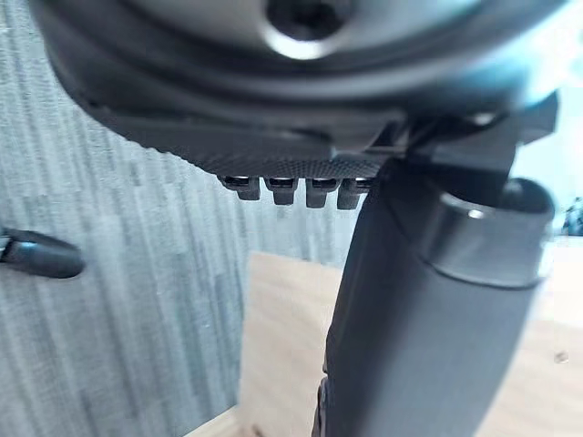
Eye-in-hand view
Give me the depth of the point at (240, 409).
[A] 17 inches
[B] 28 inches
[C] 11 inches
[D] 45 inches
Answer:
B
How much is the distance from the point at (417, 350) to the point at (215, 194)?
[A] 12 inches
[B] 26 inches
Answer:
B
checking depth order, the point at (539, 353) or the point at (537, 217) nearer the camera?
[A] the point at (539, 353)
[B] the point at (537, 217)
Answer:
B
